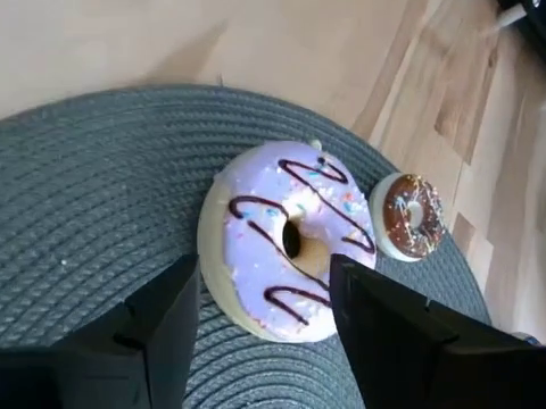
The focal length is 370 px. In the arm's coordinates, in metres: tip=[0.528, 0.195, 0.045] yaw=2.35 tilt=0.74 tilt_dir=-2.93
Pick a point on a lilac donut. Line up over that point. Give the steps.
Lilac donut: at (287, 238)
Going straight down, the gripper lands at: (233, 275)
Gap right in the image ≈ 0.025 m
Gap up in the image ≈ 0.015 m
Image right, in the arm's axes = (cos(yaw), sin(yaw)) = (cos(2.35), sin(2.35)) = (-0.703, 0.711)
Image up, in the arm's axes = (-sin(yaw), cos(yaw)) = (-0.711, -0.703)
Move = gap right · image right + gap up · image up = 0.025 · (-0.703, 0.711) + 0.015 · (-0.711, -0.703) = (-0.028, 0.007) m
Target = tip + move = (0.528, 0.195) + (-0.028, 0.007) = (0.500, 0.202) m
Distance to move = √((-0.028)² + 0.007²) = 0.029 m
Already lined up (within 0.02 m)? 0.029 ≥ 0.02, so no
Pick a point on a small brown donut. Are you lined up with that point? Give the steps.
Small brown donut: at (414, 214)
Going straight down, the gripper lands at: (233, 275)
Gap right in the image ≈ 0.109 m
Gap up in the image ≈ 0.035 m
Image right, in the arm's axes = (cos(yaw), sin(yaw)) = (cos(2.35), sin(2.35)) = (-0.703, 0.711)
Image up, in the arm's axes = (-sin(yaw), cos(yaw)) = (-0.711, -0.703)
Move = gap right · image right + gap up · image up = 0.109 · (-0.703, 0.711) + 0.035 · (-0.711, -0.703) = (-0.102, 0.053) m
Target = tip + move = (0.528, 0.195) + (-0.102, 0.053) = (0.426, 0.248) m
Distance to move = √((-0.102)² + 0.053²) = 0.115 m
Lined up (within 0.02 m)? 0.115 ≥ 0.02, so no
